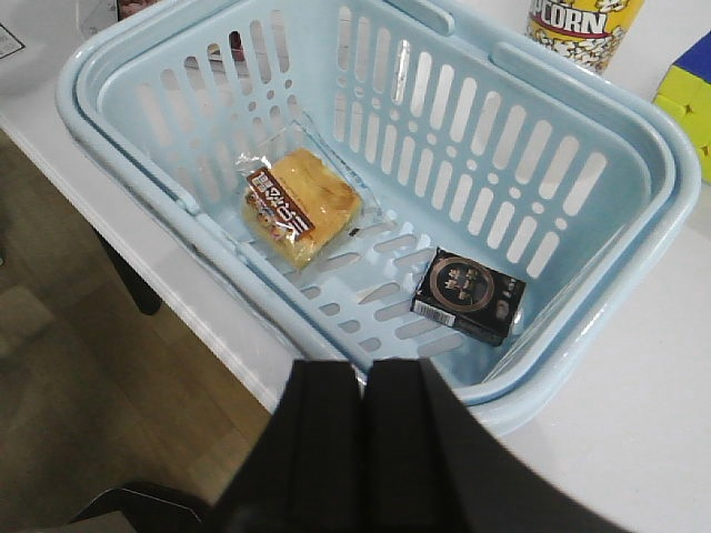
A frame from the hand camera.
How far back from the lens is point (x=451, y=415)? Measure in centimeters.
8.9
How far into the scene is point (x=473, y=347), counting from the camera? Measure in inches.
16.3
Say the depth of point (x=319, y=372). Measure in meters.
0.106
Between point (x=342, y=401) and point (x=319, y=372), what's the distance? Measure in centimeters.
1.1
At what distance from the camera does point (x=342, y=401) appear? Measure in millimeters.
96
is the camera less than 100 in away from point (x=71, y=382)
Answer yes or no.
Yes.
